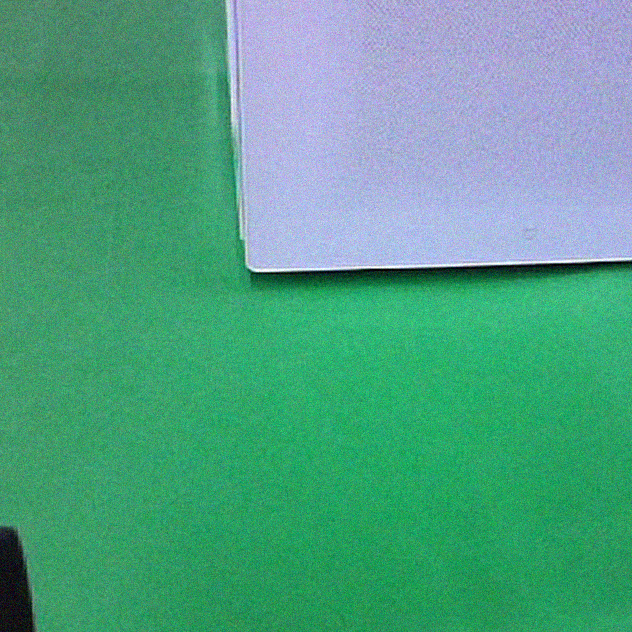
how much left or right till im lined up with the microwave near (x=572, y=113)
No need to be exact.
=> Looks like 106 millimetres to the right.
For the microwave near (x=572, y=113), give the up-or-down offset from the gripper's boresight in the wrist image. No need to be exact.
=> Around 26 millimetres up, I think.
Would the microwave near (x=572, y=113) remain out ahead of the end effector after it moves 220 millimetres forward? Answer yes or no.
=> yes
